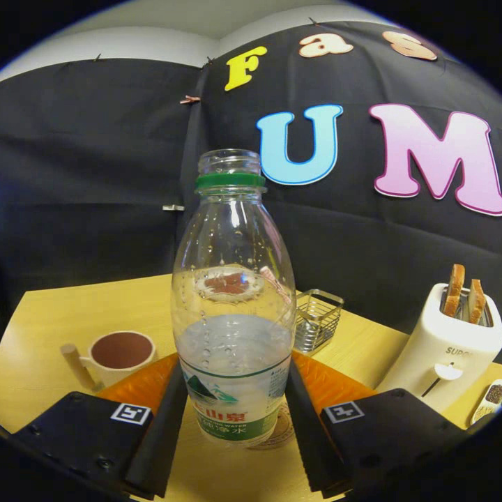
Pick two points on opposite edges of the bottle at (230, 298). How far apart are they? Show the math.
Actual size ≈ 5.7 cm
Endpoints: (171, 298), (295, 298)
Size in pixels = 295 - 171 = 124 px
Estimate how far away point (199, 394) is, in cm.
10.1
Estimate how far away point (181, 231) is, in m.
1.069
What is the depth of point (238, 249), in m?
0.093
